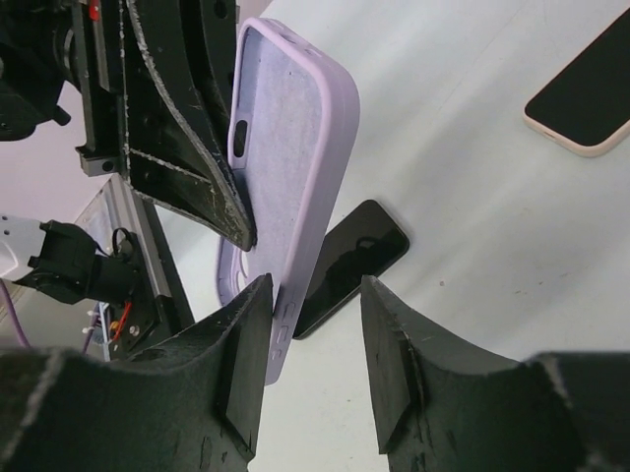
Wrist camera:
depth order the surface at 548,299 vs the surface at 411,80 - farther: the surface at 411,80
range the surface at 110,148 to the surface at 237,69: 3.6 inches
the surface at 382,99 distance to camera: 16.9 inches
